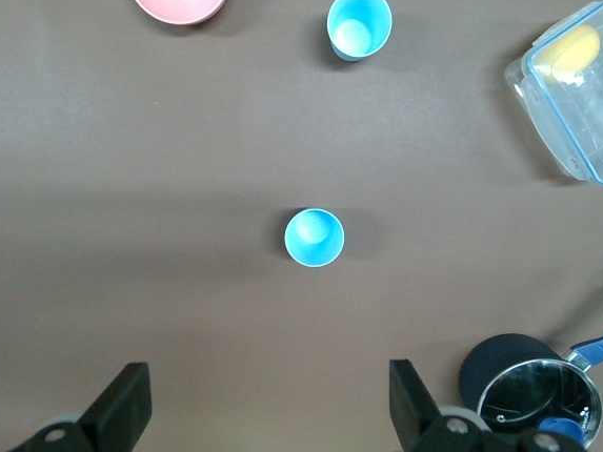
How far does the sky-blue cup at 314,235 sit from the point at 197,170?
19.5 cm
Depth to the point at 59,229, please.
61.3 cm
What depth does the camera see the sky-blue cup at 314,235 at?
59.9 cm
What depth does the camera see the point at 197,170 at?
59.1 cm
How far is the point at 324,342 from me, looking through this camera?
64.4 cm
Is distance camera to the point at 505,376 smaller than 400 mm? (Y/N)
N
